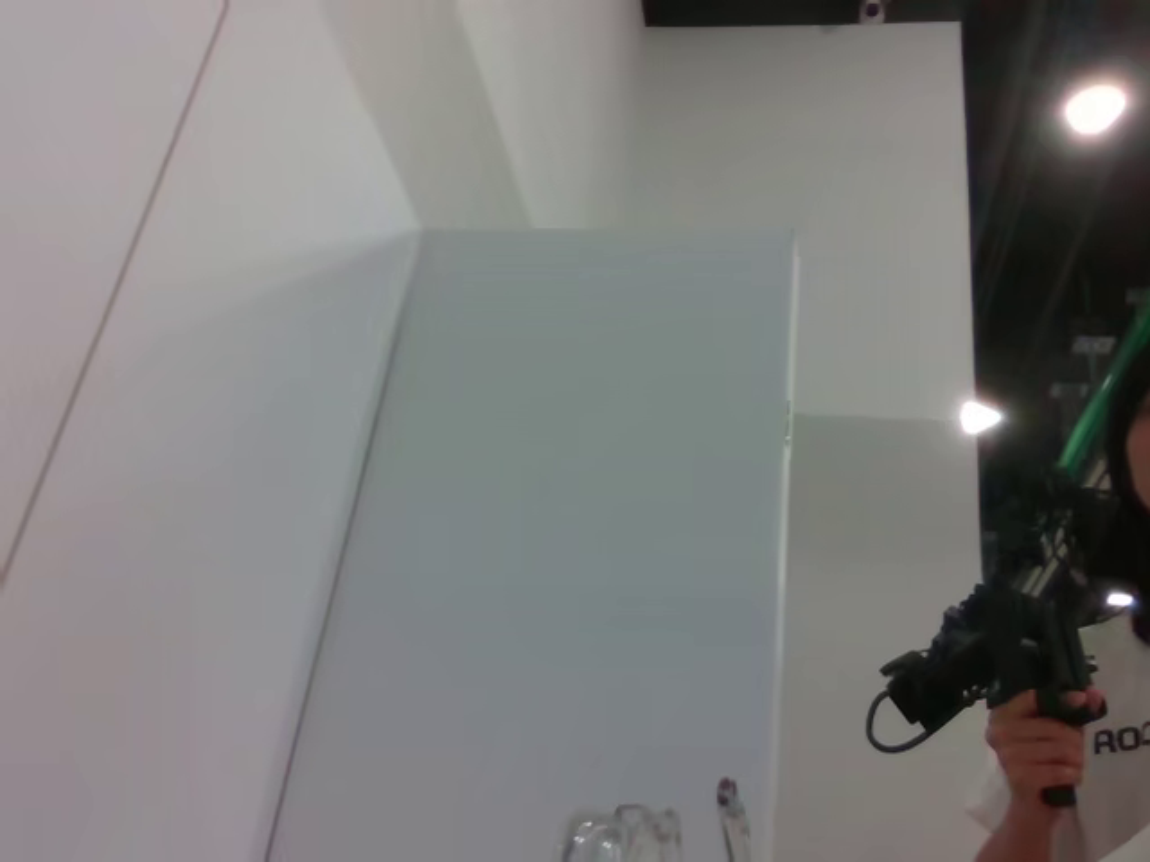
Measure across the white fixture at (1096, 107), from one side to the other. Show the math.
Real size ≈ 13.6 cm
Opposite edges: (1079, 90), (1112, 123)
Apparent size = √((1112 - 1079)² + (123 - 90)²) = 47 px
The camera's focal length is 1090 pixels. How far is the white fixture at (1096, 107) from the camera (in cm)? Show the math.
Distance from the camera = focal length · real size / apparent size = 1090 · 13.6 / 47 = 315.4 cm
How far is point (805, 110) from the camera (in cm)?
242.7
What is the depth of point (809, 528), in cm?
196.3
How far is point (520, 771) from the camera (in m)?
0.86
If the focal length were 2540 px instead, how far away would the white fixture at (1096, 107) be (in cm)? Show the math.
Distance from the camera = focal length · real size / apparent size = 2540 · 13.6 / 47 = 735.0 cm
